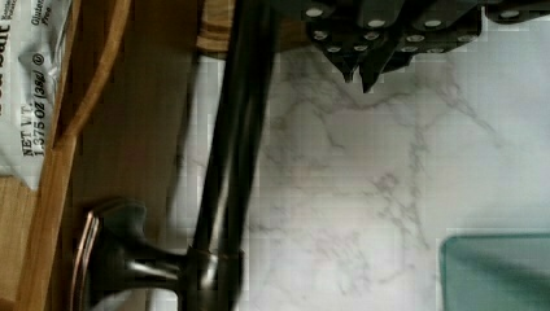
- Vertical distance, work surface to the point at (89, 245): 4 in
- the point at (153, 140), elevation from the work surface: 2 in
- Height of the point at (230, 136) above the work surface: 3 in
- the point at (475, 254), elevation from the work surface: 0 in
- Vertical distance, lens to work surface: 10 in
